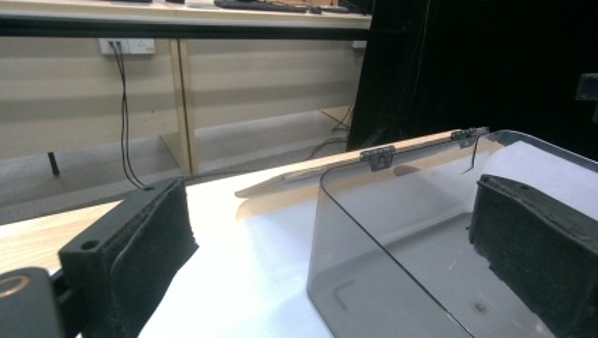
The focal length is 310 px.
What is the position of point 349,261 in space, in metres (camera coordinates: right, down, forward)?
(0.027, 0.049, 0.161)

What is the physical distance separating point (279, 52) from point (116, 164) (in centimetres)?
97.7

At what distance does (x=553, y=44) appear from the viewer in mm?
931

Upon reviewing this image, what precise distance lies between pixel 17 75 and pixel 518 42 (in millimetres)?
1622

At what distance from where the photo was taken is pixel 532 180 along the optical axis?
0.911 ft

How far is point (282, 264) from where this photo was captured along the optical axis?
24.5 cm

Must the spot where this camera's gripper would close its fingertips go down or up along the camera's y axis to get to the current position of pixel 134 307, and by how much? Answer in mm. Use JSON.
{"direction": "down", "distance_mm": 24}

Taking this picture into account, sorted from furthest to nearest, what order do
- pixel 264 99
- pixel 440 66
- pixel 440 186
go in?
pixel 264 99 → pixel 440 66 → pixel 440 186

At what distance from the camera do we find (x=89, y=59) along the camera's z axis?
102.9 cm

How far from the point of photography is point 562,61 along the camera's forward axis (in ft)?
3.035

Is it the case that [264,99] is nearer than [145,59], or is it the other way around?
[145,59]

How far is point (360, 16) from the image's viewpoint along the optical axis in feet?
4.863

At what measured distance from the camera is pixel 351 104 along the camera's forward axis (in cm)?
182.4

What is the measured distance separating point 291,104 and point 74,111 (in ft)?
3.061

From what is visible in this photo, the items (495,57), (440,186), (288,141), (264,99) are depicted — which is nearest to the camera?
(440,186)

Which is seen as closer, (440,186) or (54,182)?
(440,186)

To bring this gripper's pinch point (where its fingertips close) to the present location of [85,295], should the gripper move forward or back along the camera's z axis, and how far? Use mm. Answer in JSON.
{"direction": "back", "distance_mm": 53}

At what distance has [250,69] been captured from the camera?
1383 millimetres

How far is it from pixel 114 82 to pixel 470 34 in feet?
4.311

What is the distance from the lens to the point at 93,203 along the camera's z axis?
126.6 centimetres

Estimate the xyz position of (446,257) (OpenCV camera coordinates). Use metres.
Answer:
(0.132, 0.079, 0.270)

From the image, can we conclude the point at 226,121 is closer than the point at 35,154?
No

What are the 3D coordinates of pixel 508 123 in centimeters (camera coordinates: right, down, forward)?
(77.2, -16.7, 111.3)

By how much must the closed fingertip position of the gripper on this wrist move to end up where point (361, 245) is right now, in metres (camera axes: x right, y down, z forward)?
(0.020, 0.031, 0.036)

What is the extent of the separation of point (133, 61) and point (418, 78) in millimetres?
1129

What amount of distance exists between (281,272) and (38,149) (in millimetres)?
1271

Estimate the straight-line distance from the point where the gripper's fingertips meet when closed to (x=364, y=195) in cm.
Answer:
11.7
